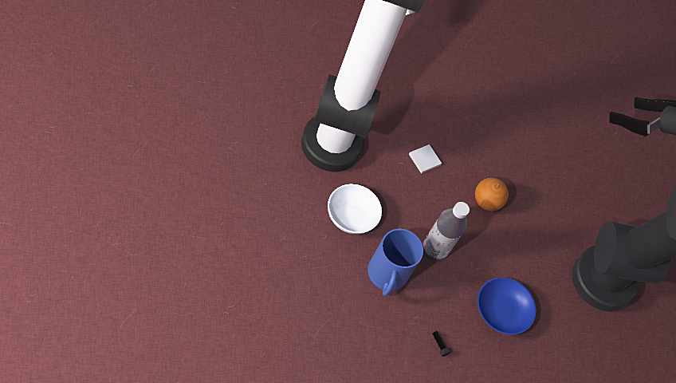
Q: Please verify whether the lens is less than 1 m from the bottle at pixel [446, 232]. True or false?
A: false
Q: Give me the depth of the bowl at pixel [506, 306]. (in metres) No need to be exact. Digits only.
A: 2.2
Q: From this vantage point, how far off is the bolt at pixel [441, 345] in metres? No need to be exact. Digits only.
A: 2.1
